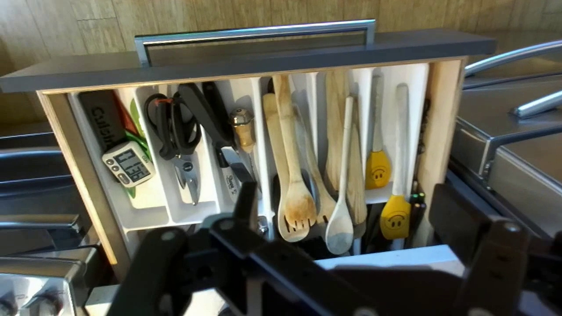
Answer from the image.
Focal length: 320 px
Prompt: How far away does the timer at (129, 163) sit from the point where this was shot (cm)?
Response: About 56.2 centimetres from the camera.

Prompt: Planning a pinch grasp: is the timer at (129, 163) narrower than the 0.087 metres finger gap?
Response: Yes.

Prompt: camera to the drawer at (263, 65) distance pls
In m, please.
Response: I'd estimate 0.427 metres.

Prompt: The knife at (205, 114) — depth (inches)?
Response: 19.6 inches or so.

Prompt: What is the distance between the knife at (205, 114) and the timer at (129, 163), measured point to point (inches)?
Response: 7.0 inches

